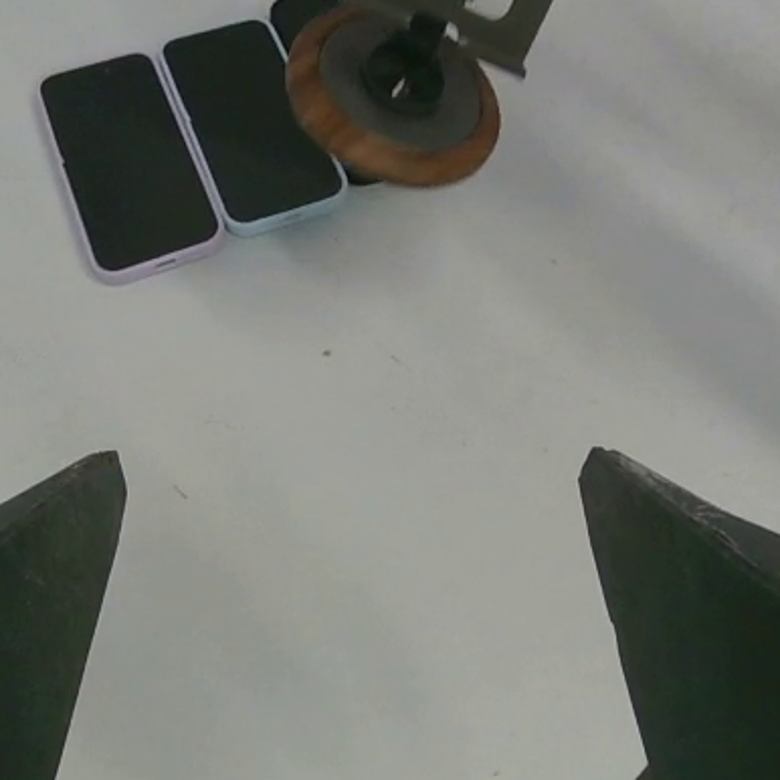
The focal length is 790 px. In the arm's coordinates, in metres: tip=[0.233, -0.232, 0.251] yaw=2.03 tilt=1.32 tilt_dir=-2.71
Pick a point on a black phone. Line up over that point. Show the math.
Black phone: pixel (144, 209)
Where the gripper would land: (323, 618)
Gap right in the image ≈ -0.104 m
Gap up in the image ≈ 0.221 m
Image right, in the arm's axes = (cos(yaw), sin(yaw)) = (cos(2.03), sin(2.03)) = (-0.443, 0.896)
Image up, in the arm's axes = (-sin(yaw), cos(yaw)) = (-0.896, -0.443)
Move = gap right × image right + gap up × image up = -0.104 × (-0.443, 0.896) + 0.221 × (-0.896, -0.443) = (-0.152, -0.191) m
Goal = tip + move = (0.233, -0.232) + (-0.152, -0.191) = (0.081, -0.423) m
Length of the move = √((-0.152)² + (-0.191)²) = 0.244 m
Lined up before moving (within 0.02 m)? 0.244 ≥ 0.02, so no
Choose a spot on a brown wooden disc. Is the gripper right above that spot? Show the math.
Brown wooden disc: pixel (356, 144)
Where the gripper would land: (323, 618)
Gap right in the image ≈ 0.008 m
Gap up in the image ≈ 0.163 m
Image right, in the arm's axes = (cos(yaw), sin(yaw)) = (cos(2.03), sin(2.03)) = (-0.443, 0.896)
Image up, in the arm's axes = (-sin(yaw), cos(yaw)) = (-0.896, -0.443)
Move = gap right × image right + gap up × image up = 0.008 × (-0.443, 0.896) + 0.163 × (-0.896, -0.443) = (-0.150, -0.065) m
Goal = tip + move = (0.233, -0.232) + (-0.150, -0.065) = (0.083, -0.297) m
Length of the move = √((-0.150)² + (-0.065)²) = 0.163 m
Lined up (within 0.02 m)? 0.163 ≥ 0.02, so no
